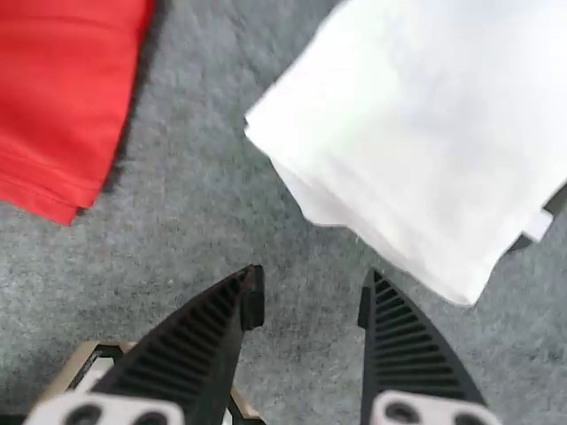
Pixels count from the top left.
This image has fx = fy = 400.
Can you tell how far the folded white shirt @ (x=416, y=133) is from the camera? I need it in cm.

Estimated at 18 cm.

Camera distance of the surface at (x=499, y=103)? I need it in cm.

19 cm.

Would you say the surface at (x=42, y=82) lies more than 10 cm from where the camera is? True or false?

True

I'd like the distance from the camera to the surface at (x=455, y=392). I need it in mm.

Looks like 80 mm.

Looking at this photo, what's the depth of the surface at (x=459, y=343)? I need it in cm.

About 28 cm from the camera.

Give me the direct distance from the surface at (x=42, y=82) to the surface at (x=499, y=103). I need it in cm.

Close to 24 cm.

